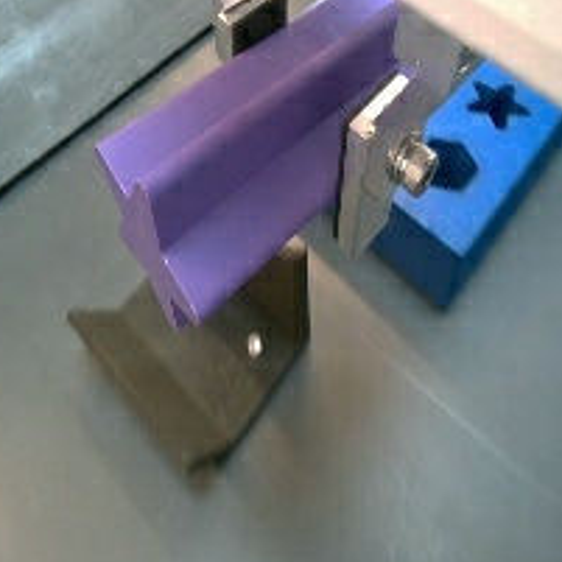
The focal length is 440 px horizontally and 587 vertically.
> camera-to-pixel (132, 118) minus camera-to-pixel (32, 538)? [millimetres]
174
